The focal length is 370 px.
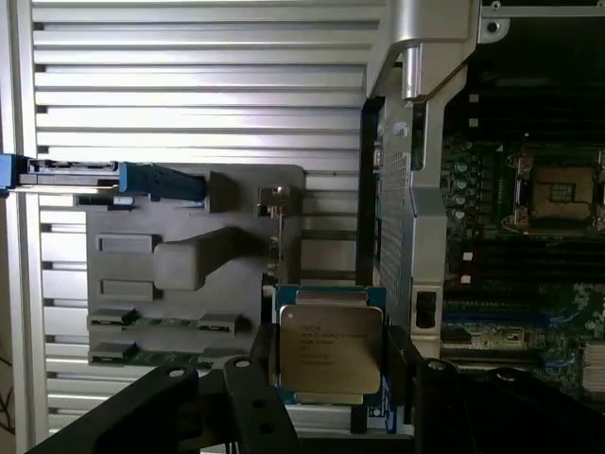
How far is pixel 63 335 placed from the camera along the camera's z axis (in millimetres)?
391

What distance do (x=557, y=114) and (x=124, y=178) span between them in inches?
13.89

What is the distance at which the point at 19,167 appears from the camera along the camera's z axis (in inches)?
8.47

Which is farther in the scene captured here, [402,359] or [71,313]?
[71,313]

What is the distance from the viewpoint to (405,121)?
8.00 inches

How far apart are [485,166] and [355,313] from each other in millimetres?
257

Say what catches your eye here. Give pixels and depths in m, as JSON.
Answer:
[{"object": "cpu", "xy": [329, 352], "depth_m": 0.136}]

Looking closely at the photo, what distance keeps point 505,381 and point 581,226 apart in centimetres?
31.2

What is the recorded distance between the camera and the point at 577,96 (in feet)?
1.06

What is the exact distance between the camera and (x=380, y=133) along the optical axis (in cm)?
32.1

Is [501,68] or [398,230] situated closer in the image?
[398,230]

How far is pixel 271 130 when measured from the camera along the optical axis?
359 mm

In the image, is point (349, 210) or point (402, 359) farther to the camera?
point (349, 210)

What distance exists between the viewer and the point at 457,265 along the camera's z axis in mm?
337

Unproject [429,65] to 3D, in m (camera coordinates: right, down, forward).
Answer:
(0.065, -0.085, 0.189)

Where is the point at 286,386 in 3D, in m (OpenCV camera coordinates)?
(-0.006, 0.057, 0.137)

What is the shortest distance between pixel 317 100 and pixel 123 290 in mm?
264

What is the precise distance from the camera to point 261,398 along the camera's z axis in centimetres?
8.5
